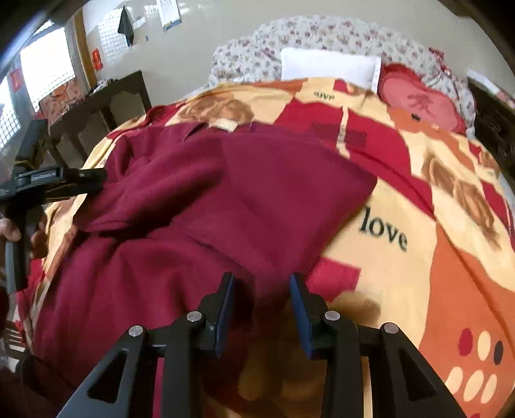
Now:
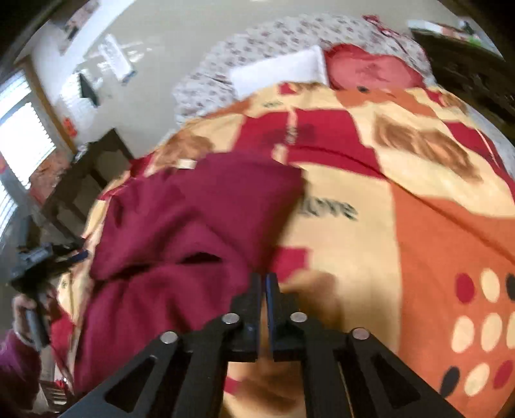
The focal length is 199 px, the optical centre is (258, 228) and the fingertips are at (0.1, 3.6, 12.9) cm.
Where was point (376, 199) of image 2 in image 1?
[424, 235]
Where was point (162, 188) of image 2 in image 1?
[186, 143]
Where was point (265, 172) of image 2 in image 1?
[342, 170]
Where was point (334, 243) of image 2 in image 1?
[382, 268]
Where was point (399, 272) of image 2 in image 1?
[425, 312]
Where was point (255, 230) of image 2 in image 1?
[314, 226]
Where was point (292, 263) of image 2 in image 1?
[339, 278]
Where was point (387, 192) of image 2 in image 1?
[433, 231]
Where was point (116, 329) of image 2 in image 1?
[95, 296]
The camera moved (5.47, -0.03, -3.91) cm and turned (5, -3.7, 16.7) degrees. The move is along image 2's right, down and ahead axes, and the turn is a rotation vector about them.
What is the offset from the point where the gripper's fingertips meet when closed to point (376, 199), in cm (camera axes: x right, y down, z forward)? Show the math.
Match in image 1: (424, 235)
Lens distortion: too large to triangulate
Depth by eye ≈ 18.8 cm
Right of the camera ≈ 12.8 cm
Down from the camera ≈ -3.1 cm
Offset = (right, down, depth) - fingertips = (12.8, -3.1, 18.8) - (0.1, 3.6, 12.9) = (12.7, -6.7, 5.9) cm
Would closing now pinch that exact spot? no
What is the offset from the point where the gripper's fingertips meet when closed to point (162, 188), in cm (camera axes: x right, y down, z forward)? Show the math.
Match in image 1: (186, 143)
Lens distortion: too large to triangulate
Depth by eye ≈ 30.7 cm
Right of the camera ≈ -16.5 cm
Down from the camera ≈ -6.8 cm
Offset = (right, down, depth) - fingertips = (-16.5, -6.8, 30.7) - (0.1, 3.6, 12.9) = (-16.6, -10.4, 17.8) cm
Would closing now pinch that exact spot? no
